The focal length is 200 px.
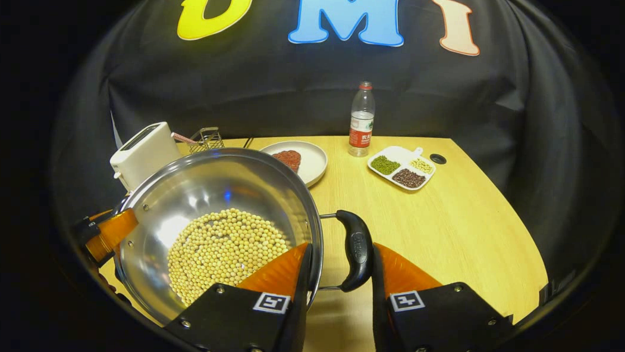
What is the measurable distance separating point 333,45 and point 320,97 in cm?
19.2

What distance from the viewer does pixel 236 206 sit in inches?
9.07

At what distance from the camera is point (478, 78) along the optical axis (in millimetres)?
384

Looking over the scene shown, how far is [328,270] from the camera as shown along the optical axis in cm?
27.1

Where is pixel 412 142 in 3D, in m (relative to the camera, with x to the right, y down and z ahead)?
(0.332, -0.124, 0.562)

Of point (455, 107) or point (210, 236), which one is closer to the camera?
point (210, 236)

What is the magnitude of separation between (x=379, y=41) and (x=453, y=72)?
275 mm

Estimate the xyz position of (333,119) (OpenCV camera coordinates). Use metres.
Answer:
(0.066, -0.205, 0.585)

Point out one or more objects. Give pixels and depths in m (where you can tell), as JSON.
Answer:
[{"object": "pot", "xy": [210, 187], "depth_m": 0.232}, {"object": "water bottle", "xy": [361, 118]}, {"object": "wooden table", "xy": [458, 234], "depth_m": 0.282}]

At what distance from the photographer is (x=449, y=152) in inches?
19.87

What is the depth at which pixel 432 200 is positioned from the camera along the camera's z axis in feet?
1.204

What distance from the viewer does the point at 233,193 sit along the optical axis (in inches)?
9.11

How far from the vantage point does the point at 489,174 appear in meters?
0.570

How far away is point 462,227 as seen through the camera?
29.4cm

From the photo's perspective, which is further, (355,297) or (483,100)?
(483,100)

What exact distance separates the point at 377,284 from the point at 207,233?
0.209 metres

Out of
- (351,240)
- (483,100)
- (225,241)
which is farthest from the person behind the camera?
(483,100)

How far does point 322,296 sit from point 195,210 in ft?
0.748
